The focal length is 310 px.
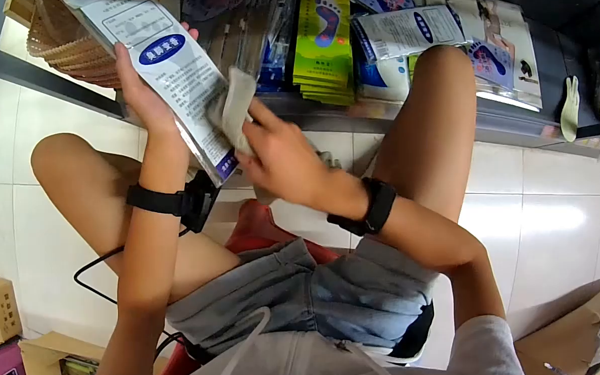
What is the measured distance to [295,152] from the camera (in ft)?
0.95

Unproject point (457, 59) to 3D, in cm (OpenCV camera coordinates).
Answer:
(21.3, -16.5, 34.6)

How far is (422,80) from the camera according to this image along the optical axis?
0.38m

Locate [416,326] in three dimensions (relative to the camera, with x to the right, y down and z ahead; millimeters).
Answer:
(162, 183, 365)

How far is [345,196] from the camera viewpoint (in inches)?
12.15

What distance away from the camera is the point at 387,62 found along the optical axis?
529 millimetres

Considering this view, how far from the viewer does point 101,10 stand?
0.24 m

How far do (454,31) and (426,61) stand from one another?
275 mm

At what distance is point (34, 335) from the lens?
75.0 centimetres

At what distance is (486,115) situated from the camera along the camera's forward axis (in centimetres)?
58.5

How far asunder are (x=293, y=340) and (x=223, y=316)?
0.342ft

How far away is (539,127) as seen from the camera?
595mm

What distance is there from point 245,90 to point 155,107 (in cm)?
9.3

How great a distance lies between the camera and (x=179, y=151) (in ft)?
0.97

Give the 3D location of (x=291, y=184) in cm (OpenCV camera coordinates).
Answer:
(-0.8, -0.3, 29.6)
